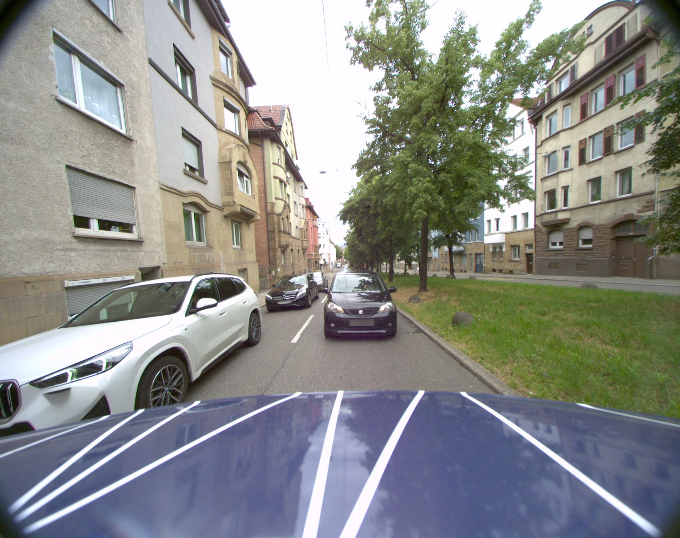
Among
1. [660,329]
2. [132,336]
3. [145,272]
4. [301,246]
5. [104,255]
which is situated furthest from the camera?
[301,246]

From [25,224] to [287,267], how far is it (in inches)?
838

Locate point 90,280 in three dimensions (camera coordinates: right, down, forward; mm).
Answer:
(-6420, 234, 6120)

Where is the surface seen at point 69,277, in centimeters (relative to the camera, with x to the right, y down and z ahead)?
(-652, 12, 573)

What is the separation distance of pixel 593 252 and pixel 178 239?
87.1 feet

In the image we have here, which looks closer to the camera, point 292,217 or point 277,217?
point 277,217

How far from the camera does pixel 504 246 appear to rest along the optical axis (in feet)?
91.4

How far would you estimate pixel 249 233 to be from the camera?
54.0 feet

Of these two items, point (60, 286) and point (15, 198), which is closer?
point (15, 198)

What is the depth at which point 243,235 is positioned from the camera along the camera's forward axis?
1567 centimetres

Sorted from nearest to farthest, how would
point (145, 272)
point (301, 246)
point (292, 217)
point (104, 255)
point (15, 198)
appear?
point (15, 198) → point (104, 255) → point (145, 272) → point (292, 217) → point (301, 246)

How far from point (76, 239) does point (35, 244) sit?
3.10ft

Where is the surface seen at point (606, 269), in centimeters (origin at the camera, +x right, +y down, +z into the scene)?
(1874, -16, 1685)

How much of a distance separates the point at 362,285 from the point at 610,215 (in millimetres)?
20877

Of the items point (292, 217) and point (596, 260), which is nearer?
point (596, 260)

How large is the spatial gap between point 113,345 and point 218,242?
10928 mm

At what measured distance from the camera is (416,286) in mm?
14656

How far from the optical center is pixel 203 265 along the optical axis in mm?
11087

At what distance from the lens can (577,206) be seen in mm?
18876

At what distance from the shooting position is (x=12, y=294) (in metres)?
4.68

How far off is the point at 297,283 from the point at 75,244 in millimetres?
8275

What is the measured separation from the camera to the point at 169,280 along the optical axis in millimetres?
8791

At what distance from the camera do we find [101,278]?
6431mm
